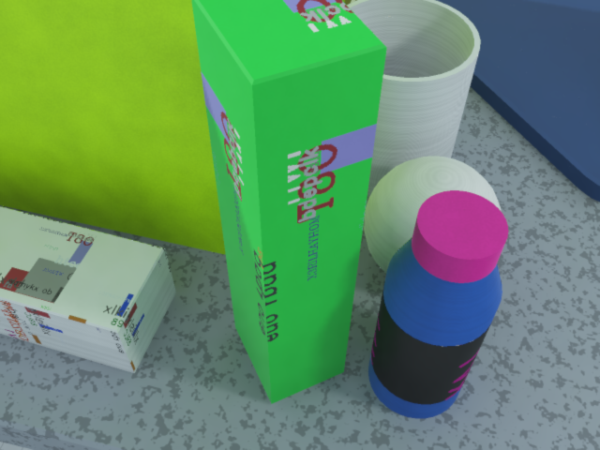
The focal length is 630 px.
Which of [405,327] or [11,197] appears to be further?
[11,197]

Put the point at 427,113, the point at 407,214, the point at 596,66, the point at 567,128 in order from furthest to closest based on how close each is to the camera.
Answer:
1. the point at 596,66
2. the point at 567,128
3. the point at 427,113
4. the point at 407,214

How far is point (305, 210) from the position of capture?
0.19 m

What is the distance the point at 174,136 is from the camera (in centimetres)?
27.8

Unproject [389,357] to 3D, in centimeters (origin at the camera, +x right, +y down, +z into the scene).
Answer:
(3.6, 5.3, 25.5)

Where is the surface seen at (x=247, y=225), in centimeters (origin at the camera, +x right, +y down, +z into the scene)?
(-1.7, 0.0, 20.5)

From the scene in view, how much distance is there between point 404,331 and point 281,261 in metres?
0.06

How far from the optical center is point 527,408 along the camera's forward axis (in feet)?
0.93

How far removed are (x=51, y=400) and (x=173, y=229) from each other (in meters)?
0.10

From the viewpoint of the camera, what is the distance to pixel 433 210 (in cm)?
21.4

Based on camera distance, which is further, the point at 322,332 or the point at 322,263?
the point at 322,332

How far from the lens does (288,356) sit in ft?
0.84

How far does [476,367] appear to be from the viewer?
0.972 ft

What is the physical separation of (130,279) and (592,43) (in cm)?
37.0

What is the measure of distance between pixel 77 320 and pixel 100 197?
0.08m

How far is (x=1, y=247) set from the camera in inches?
11.49

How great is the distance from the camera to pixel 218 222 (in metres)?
0.32
